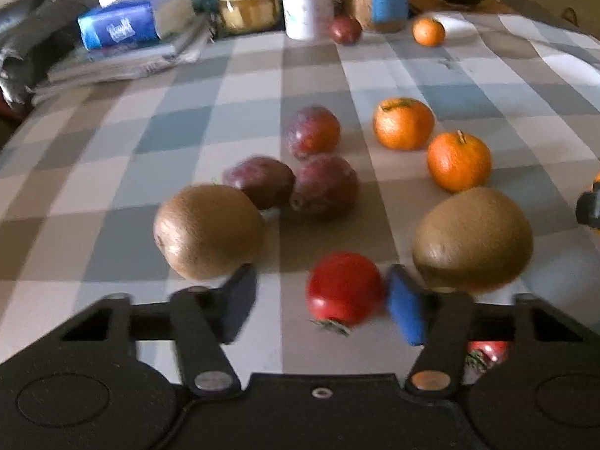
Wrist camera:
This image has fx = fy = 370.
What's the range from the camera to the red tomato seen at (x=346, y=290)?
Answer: 14.2 centimetres
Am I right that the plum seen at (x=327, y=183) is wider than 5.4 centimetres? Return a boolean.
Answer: false
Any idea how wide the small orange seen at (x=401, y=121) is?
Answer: 4.3 centimetres
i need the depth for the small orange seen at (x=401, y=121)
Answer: 24.3 centimetres
